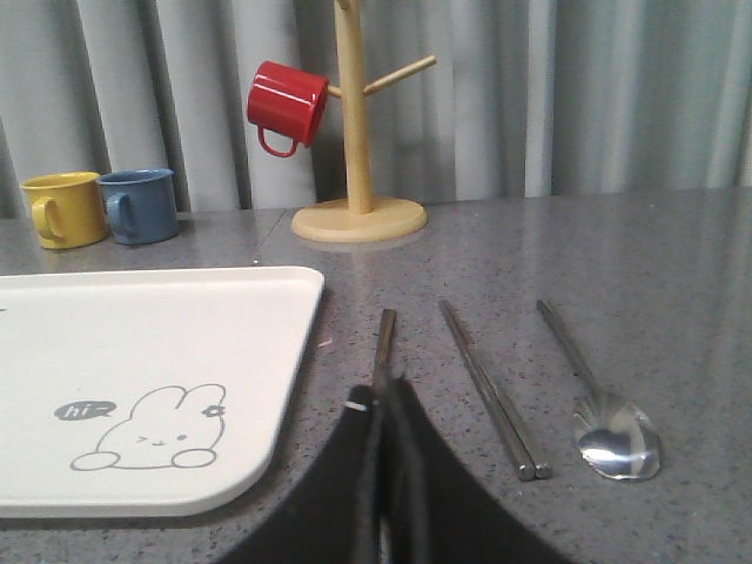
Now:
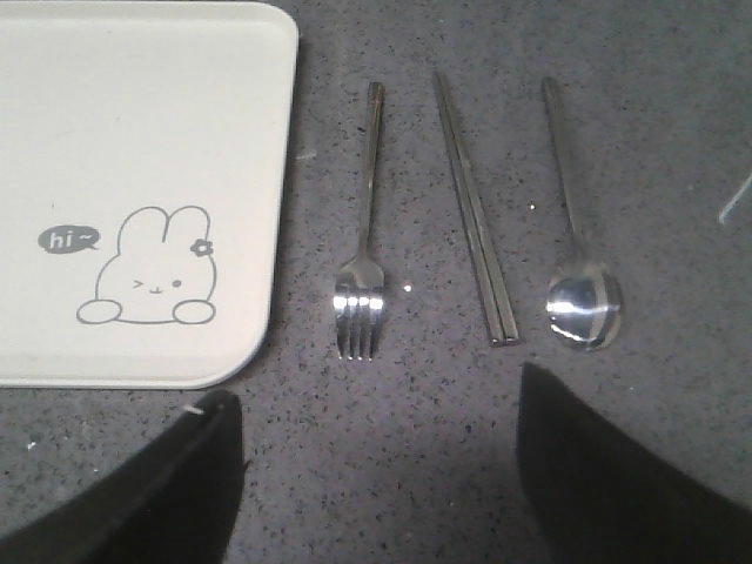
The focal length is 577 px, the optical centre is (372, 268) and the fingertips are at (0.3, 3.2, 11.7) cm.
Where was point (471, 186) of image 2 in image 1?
[481, 360]
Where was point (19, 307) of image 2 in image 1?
[15, 459]
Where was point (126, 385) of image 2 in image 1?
[104, 513]
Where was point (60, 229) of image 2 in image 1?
[79, 404]
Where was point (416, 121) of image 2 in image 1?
[426, 328]
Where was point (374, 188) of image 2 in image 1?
[387, 365]
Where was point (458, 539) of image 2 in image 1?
out of view
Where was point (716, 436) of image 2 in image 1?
out of view
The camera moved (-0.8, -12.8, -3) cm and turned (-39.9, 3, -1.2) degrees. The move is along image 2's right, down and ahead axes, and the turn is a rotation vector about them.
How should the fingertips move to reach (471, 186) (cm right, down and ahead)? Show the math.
Same point in image 1: (481, 360)
Lens distortion: small
With the camera's turn undone = (481, 360) rotated by (39.9, -3, 1.2) degrees = (465, -73)
Disparity in y = -73 - 186 = -259 px
Pixels from centre = -73 - 268 = -341 px
Depth = (focal length * move down - pixels from centre * move ahead) / disparity = (577 * (-12.8) - (-341) * (-3)) / (-259) = (-7385.6 - 1023) / (-259) = -8408.6 / (-259) = 32.5 cm
Right of the camera = (x - centre x) * depth / focal length = (471 - 372) * 32.5 / 577 = 5.6 cm
Down from the camera = (y - centre y) * depth / focal length = (186 - 268) * 32.5 / 577 = -4.6 cm
From the fingertips = (right, down, depth) - fingertips = (5.6, -4.6, 32.5) - (0.3, 3.2, 11.7) = (5.3, -7.8, 20.8) cm
Between the fingers? no
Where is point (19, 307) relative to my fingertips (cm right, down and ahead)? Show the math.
Same point in image 1: (15, 459)
Lens distortion: small
With the camera's turn undone = (15, 459) rotated by (39.9, -3, 1.2) degrees = (-38, 30)
Disparity in y = 30 - 307 = -277 px
Pixels from centre = 30 - 268 = -238 px
Depth = (focal length * move down - pixels from centre * move ahead) / disparity = (577 * (-12.8) - (-238) * (-3)) / (-277) = (-7385.6 - 714) / (-277) = -8099.6 / (-277) = 29.2 cm
Right of the camera ≈ -17.7 cm
Down from the camera ≈ 1.9 cm
From the fingertips = (right, down, depth) - fingertips = (-17.7, 1.9, 29.2) - (0.3, 3.2, 11.7) = (-18.0, -1.3, 17.5) cm
Between the fingers? no
